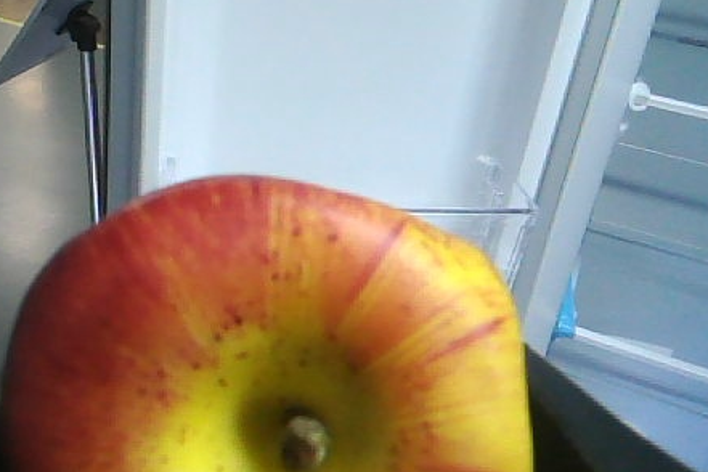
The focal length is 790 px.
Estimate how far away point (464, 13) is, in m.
0.584
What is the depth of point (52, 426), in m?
0.086
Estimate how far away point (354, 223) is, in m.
0.092
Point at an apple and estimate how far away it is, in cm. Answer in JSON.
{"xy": [272, 398], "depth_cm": 9.0}
